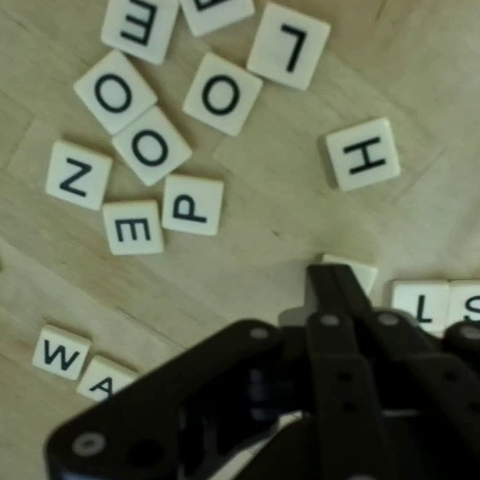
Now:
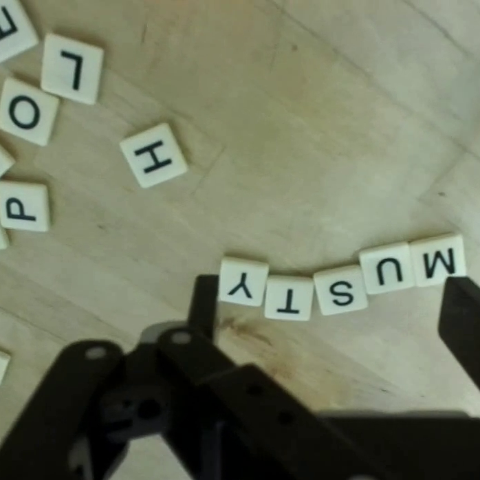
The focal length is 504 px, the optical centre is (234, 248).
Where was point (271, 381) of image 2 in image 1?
on the gripper
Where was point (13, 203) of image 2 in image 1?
[183, 201]
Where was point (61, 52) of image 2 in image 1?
[282, 26]
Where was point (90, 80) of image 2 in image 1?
[308, 61]
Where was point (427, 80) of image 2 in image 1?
out of view
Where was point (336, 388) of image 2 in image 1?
out of view
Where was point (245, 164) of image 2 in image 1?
[465, 170]
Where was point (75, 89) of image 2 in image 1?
[288, 71]
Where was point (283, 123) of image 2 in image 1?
out of view
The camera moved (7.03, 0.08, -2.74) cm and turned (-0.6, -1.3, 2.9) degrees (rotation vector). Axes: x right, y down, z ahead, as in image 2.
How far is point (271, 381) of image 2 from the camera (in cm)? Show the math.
Match in image 1: it moves with the camera, so can't triangulate
Depth ≈ 9.6 cm
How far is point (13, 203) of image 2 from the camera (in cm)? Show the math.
Match in image 1: (183, 201)
Lens distortion: small
With the camera's turn undone = (183, 201) rotated by (0.6, 1.3, -2.9) degrees = (192, 198)
Shift in x = 192 - 13 = 179 px
Pixels from centre = 192 - 234 = -42 px
Depth = (focal length * move right - pixels from centre * move ahead) / shift = (504 * 7.03 - (-42) * (-2.74)) / 179 = (3543.12 - 115.08) / 179 = 3428.04 / 179 = 19.2 cm
